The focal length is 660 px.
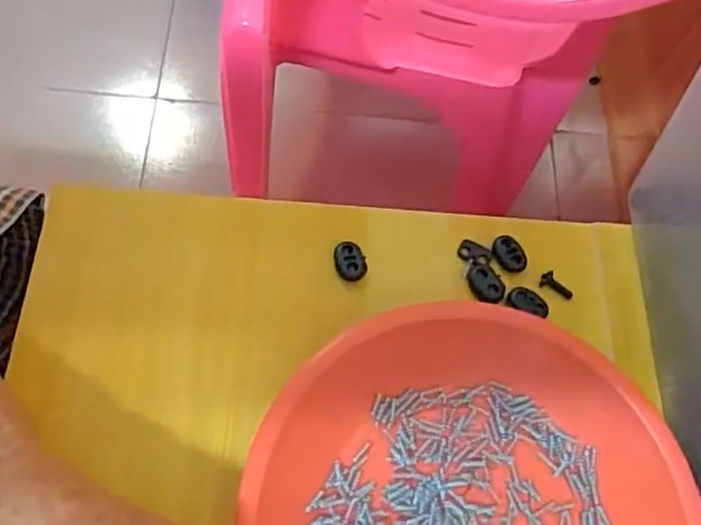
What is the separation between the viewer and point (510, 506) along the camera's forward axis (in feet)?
0.99

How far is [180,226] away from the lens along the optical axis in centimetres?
35.2

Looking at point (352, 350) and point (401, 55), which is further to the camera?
point (401, 55)

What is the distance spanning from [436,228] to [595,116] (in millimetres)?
818

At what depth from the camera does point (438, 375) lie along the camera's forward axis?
12.64 inches

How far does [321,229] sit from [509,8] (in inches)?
9.29

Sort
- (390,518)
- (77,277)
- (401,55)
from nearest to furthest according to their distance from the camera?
(390,518) < (77,277) < (401,55)

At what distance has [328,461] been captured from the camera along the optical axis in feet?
0.99

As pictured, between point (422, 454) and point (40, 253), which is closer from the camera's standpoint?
point (422, 454)

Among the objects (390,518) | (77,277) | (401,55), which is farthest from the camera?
(401,55)

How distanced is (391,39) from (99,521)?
0.56m

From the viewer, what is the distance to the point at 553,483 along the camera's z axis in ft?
1.01

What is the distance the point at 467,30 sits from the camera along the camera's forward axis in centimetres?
69.6

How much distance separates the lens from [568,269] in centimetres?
35.5

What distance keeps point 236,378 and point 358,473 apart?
0.07 m

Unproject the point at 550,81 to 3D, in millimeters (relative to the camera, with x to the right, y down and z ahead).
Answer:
(209, -190, 692)

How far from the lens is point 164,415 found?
0.31 meters

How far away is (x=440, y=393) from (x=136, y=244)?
6.88 inches

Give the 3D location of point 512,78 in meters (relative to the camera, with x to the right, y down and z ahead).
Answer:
(0.158, -0.180, 0.646)

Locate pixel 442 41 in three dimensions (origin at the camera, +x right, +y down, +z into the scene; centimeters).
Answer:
(9.6, -23.0, 68.9)

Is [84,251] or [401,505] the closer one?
[401,505]

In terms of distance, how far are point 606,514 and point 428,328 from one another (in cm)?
11.7

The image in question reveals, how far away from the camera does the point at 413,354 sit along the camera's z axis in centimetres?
31.7
